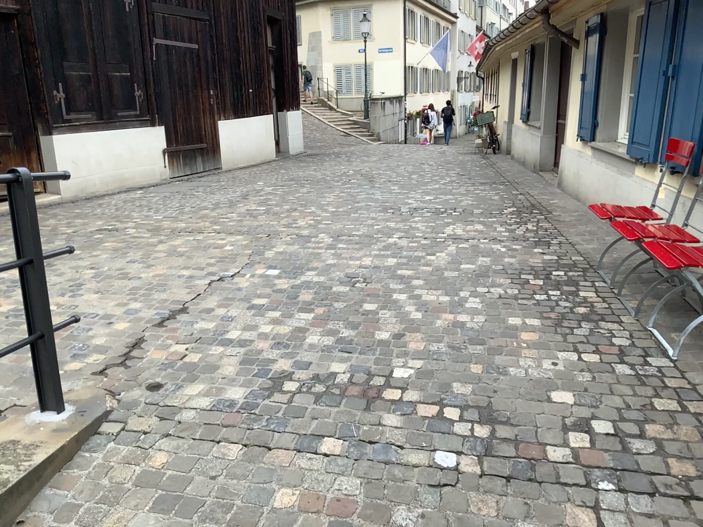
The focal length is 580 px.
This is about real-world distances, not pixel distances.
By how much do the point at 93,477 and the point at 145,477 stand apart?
185mm

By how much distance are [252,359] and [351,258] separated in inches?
72.3

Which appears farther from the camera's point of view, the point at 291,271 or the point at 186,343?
the point at 291,271

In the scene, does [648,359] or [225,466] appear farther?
[648,359]

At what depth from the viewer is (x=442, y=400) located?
2.48 meters

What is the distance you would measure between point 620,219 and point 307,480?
2.78 meters

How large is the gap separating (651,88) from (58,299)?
449cm

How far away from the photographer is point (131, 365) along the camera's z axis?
9.43 feet

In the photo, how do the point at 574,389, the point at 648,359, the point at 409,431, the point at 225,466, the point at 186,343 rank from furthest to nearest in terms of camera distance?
the point at 186,343 > the point at 648,359 > the point at 574,389 > the point at 409,431 > the point at 225,466

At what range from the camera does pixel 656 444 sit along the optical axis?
215 cm

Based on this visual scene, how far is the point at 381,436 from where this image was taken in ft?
7.38

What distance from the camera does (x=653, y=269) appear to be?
13.3 ft

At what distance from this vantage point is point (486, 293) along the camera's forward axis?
371 centimetres

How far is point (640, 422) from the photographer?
228 cm

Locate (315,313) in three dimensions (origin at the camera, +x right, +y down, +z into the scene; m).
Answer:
(-0.18, 0.29, 3.49)

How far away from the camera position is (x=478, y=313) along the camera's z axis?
3.40 metres

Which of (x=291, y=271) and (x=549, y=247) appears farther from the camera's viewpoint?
(x=549, y=247)

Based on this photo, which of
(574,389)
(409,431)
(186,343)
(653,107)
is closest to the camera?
(409,431)

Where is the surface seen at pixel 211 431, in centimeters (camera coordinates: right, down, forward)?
(-53, 66, 231)

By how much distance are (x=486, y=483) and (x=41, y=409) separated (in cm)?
176

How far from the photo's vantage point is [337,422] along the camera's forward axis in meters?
2.34

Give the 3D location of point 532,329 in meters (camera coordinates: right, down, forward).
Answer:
(1.01, 0.35, 3.14)

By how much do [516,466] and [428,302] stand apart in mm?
1625
